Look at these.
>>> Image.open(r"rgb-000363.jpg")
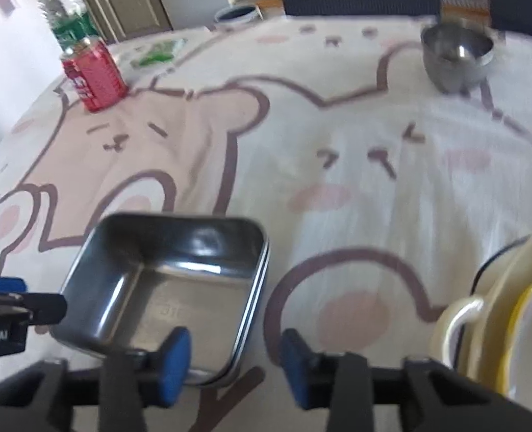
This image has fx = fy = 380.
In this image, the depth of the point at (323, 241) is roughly 270 mm.
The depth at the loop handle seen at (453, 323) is 148 mm.
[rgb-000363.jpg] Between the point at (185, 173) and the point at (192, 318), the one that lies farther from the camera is the point at (185, 173).
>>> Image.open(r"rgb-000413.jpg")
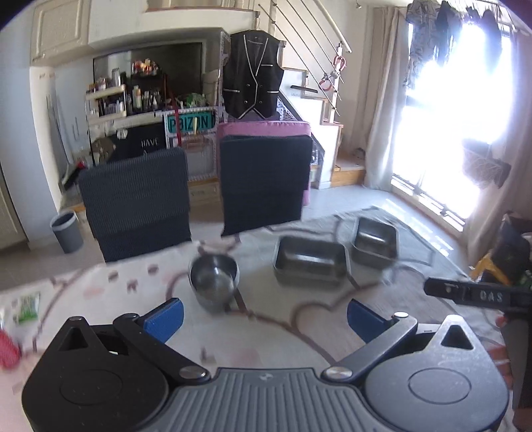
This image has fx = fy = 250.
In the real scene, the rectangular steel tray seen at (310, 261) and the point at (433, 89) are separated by 2611 mm, point to point.
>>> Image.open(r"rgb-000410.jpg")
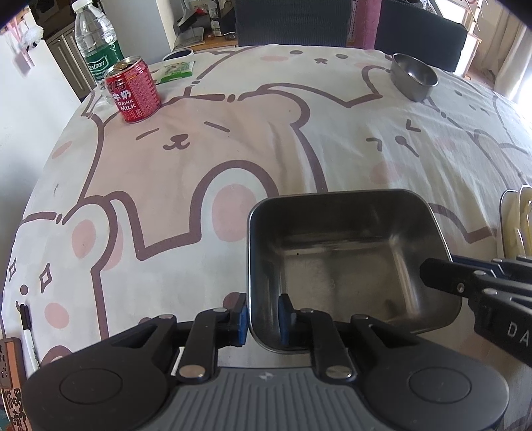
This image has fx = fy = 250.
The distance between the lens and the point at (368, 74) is 330 mm.
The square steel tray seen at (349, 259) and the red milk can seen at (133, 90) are 336 mm apart.
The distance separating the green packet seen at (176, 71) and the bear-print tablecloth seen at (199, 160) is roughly 254 mm.
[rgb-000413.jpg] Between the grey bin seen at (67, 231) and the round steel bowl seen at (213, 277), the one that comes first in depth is the round steel bowl.
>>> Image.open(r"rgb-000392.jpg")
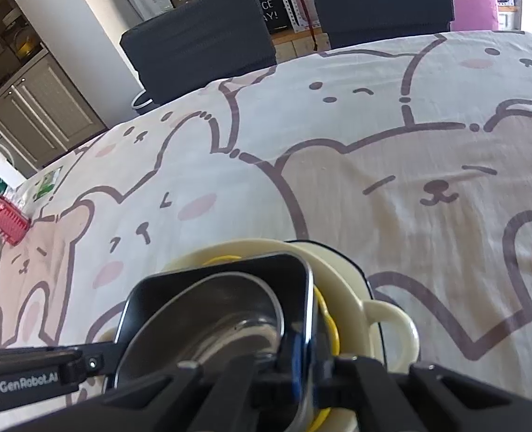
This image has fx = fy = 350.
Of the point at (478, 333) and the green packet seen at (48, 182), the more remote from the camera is the green packet seen at (48, 182).
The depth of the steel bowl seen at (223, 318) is 187 mm.
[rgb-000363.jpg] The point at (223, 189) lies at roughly 323 mm from the camera.
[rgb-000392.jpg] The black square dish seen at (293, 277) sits 168 mm from the camera.
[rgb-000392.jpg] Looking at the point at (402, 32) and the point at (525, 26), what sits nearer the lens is the point at (402, 32).
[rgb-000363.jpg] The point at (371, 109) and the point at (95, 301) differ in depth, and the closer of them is the point at (95, 301).
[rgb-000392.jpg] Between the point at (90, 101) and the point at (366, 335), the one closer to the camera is the point at (366, 335).
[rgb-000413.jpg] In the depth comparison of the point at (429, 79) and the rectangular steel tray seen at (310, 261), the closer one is the rectangular steel tray seen at (310, 261).
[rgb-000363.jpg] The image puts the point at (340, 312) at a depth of 235 mm.
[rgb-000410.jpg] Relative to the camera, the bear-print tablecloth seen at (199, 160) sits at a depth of 260 mm.
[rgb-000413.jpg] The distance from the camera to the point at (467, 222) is 1787 mm.
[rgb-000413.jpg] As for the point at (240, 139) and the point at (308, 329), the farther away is the point at (240, 139).
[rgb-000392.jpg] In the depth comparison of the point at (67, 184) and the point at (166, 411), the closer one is the point at (166, 411).
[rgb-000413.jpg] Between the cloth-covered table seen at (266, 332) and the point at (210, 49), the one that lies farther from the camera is the point at (210, 49).
